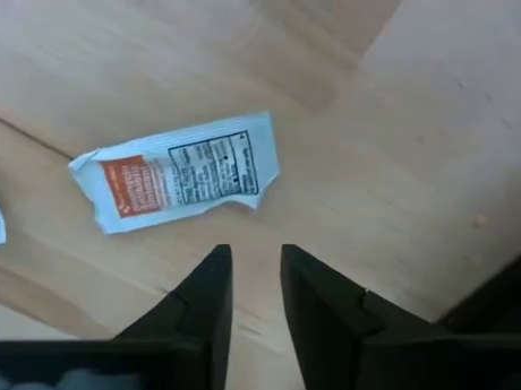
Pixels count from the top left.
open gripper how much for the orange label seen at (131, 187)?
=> 14 millimeters
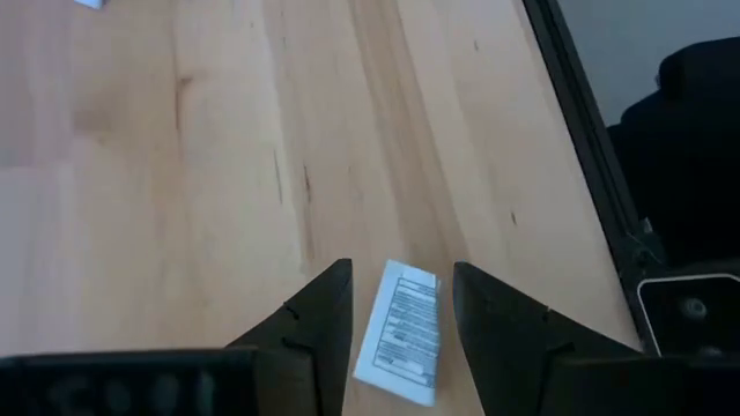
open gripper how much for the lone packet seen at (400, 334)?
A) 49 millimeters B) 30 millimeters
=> B
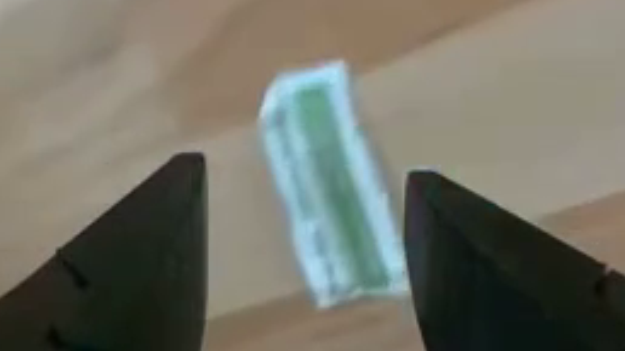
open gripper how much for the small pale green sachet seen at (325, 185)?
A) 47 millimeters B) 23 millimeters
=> B
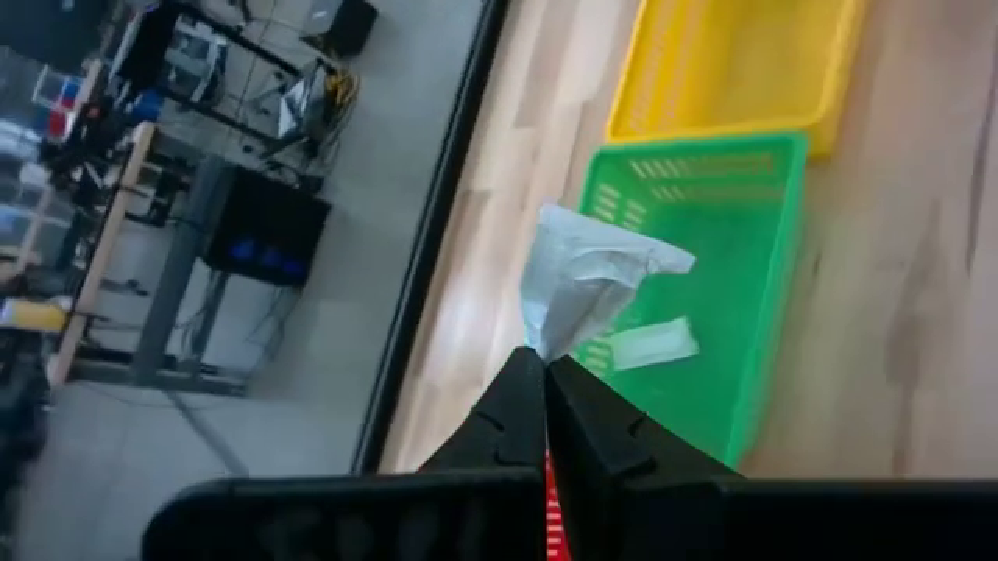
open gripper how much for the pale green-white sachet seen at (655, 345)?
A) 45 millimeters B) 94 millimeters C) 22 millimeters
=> C
